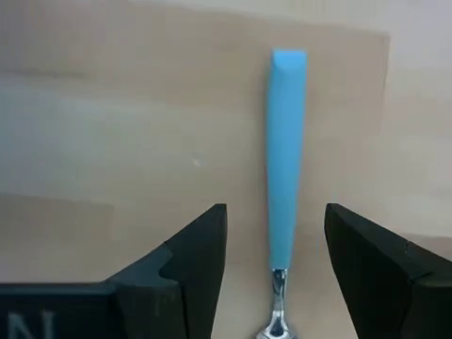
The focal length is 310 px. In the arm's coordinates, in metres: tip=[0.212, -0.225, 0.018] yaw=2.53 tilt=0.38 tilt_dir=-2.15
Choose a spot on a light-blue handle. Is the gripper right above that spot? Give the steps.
Light-blue handle: at (285, 160)
Where the gripper would land: (280, 212)
Gap right in the image ≈ 0.002 m
Gap up in the image ≈ 0.021 m
Image right, in the arm's axes = (cos(yaw), sin(yaw)) = (cos(2.53), sin(2.53)) = (-0.819, 0.574)
Image up, in the arm's axes = (-sin(yaw), cos(yaw)) = (-0.574, -0.819)
Move = gap right · image right + gap up · image up = 0.002 · (-0.819, 0.574) + 0.021 · (-0.574, -0.819) = (-0.014, -0.016) m
Goal = tip + move = (0.212, -0.225) + (-0.014, -0.016) = (0.198, -0.241) m
Distance to move = √((-0.014)² + (-0.016)²) = 0.021 m
Lined up (within 0.02 m)? 0.021 ≥ 0.02, so no
